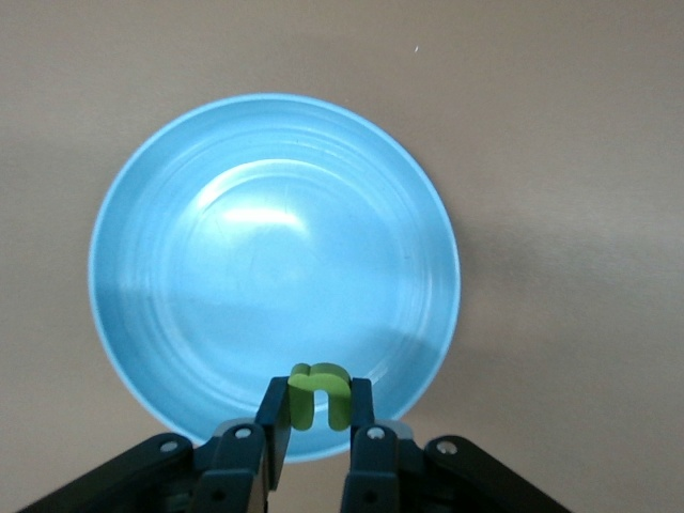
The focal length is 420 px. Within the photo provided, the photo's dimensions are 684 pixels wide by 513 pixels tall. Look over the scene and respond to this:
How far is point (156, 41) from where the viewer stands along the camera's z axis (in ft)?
0.75

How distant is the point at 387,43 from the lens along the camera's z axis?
0.23m

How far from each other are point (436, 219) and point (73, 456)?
0.27 m

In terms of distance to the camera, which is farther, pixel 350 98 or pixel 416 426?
pixel 416 426

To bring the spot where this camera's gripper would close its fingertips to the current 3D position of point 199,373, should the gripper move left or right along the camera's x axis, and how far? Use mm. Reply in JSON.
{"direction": "left", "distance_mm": 75}

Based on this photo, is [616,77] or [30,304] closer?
[616,77]

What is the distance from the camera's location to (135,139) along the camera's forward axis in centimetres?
23.5

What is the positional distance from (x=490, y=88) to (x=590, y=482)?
24.4 centimetres

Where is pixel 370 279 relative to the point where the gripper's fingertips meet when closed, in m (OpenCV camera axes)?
(0.025, -0.052, 0.072)

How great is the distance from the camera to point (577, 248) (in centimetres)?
23.6

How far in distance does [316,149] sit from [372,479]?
0.563ft

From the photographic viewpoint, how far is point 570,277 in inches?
9.39

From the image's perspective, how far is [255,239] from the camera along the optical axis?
0.773 feet

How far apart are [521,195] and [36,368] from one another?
1.010ft

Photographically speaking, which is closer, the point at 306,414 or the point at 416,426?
the point at 306,414

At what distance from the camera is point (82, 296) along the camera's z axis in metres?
0.25

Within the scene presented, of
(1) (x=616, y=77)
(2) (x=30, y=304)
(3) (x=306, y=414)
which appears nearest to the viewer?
(3) (x=306, y=414)

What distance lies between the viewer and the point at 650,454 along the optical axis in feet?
0.82

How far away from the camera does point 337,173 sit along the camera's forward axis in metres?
0.23

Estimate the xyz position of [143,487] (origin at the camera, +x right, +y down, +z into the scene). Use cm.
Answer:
(-4.8, 5.4, 9.7)

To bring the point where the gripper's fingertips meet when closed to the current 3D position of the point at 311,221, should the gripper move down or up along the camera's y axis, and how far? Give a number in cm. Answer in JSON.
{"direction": "up", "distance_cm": 8.4}

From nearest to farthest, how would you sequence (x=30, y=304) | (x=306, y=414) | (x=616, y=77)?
(x=306, y=414) < (x=616, y=77) < (x=30, y=304)

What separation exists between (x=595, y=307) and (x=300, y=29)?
231 millimetres

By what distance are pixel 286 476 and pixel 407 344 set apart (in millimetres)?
115

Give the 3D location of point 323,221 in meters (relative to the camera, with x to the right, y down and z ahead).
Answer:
(-0.012, -0.022, 0.233)

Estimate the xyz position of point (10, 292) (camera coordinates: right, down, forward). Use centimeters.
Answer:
(-20.2, 1.9, 24.7)

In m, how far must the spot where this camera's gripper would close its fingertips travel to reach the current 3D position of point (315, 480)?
0.12
